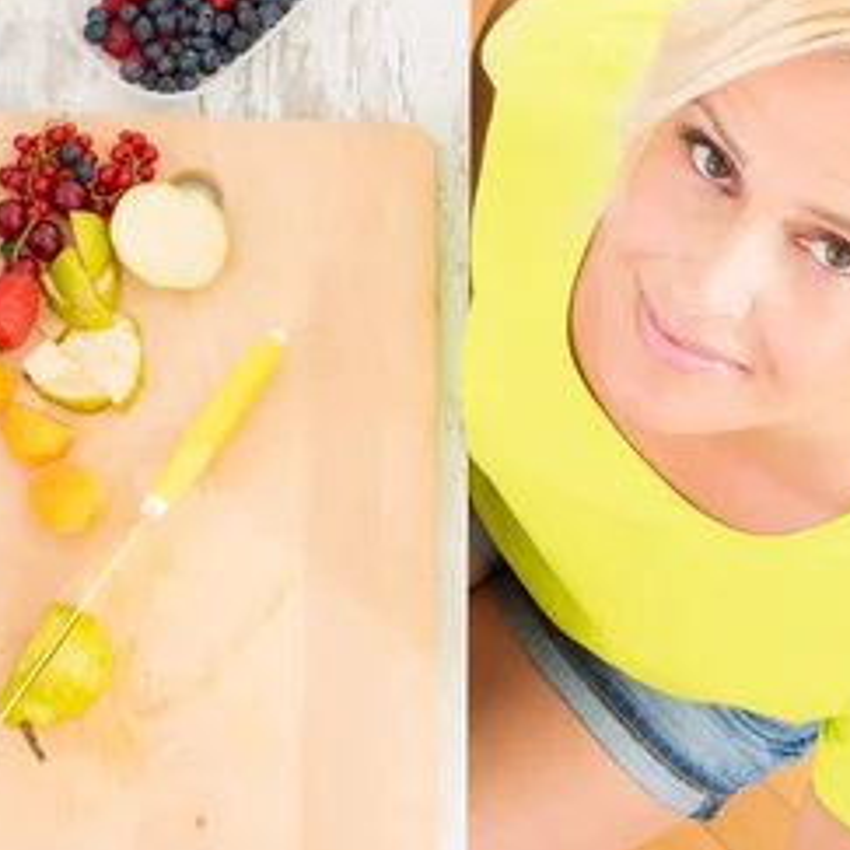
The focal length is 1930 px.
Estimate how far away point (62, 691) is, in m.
1.06
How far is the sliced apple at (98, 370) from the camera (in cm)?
112.1
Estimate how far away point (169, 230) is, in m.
1.13
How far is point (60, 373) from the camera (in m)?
1.11
